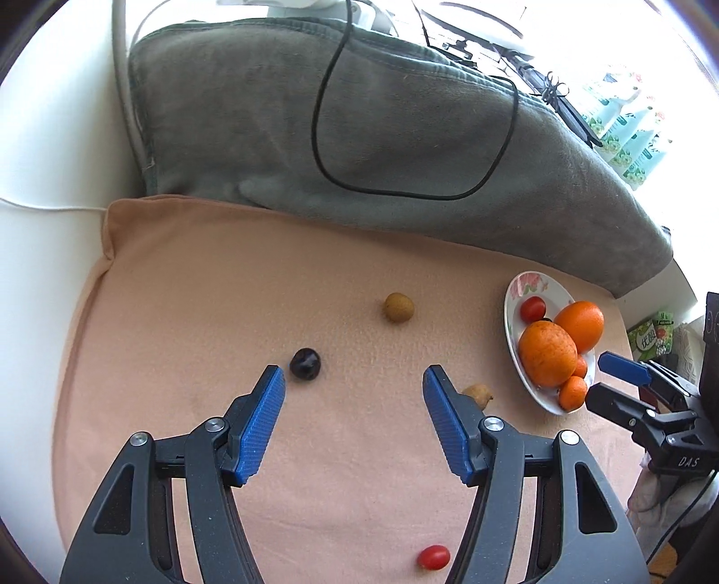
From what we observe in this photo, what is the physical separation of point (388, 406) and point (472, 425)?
0.126 m

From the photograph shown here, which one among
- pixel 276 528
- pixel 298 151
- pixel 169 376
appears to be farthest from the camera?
pixel 298 151

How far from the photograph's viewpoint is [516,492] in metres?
0.044

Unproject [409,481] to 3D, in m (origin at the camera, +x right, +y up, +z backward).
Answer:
(0.041, -0.130, -0.164)

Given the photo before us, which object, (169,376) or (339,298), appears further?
(339,298)

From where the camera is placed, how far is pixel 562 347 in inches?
6.61

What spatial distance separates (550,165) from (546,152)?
0.44 inches

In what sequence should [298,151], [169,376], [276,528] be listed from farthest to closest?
[298,151], [169,376], [276,528]

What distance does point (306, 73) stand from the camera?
14.3 centimetres

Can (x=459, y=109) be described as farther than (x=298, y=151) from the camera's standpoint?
No

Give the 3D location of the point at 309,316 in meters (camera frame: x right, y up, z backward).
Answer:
(-0.033, -0.013, -0.210)

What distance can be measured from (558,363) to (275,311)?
224 millimetres

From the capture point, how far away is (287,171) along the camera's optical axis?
220mm

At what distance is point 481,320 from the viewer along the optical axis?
22.7 centimetres

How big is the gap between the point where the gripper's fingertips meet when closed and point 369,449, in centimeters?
8.1

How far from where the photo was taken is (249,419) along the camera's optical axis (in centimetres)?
7.5

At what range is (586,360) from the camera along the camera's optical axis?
20.5 cm

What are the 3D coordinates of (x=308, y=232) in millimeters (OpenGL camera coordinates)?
(-41, 62, -247)

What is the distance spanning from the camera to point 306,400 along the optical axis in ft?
0.586

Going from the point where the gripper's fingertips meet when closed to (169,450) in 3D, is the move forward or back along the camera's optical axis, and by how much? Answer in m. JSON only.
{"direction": "back", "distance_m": 0.070}

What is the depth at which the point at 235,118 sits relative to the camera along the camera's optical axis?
0.570 ft

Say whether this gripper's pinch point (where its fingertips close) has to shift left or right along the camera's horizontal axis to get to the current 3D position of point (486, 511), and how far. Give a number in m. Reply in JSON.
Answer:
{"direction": "right", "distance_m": 0.029}

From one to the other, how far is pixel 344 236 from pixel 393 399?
5.94 inches

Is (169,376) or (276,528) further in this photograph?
(169,376)

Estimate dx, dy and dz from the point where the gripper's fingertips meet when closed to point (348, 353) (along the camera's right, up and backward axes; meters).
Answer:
(-0.003, -0.005, -0.072)

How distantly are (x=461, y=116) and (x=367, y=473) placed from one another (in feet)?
0.808

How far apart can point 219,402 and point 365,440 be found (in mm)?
103
